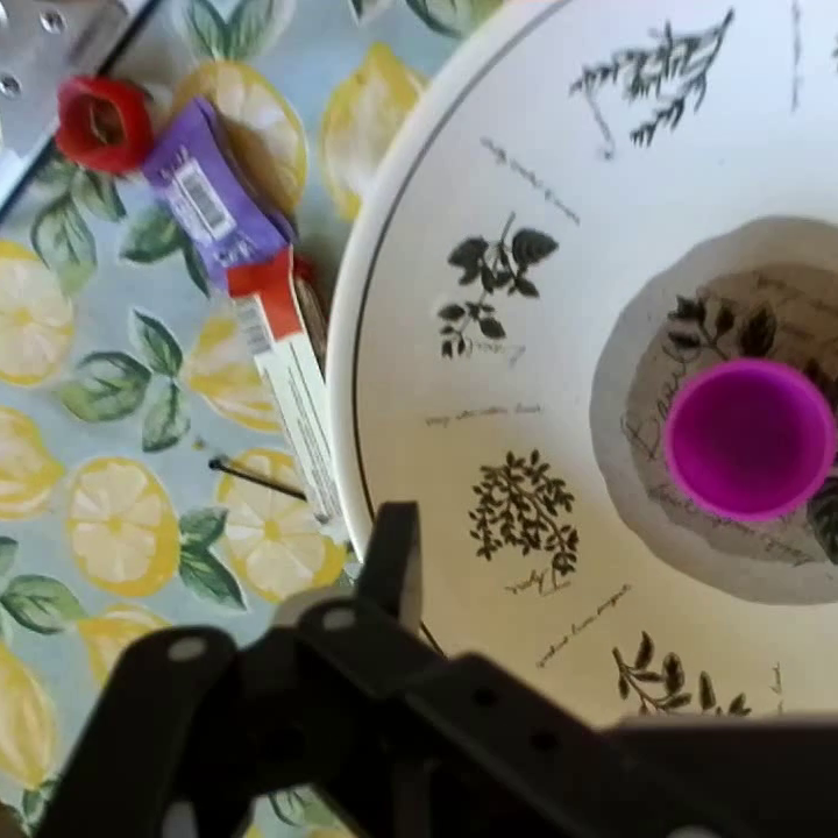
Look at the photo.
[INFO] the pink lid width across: 6.3cm
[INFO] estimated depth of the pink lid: 32.4cm
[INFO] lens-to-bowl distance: 35.3cm
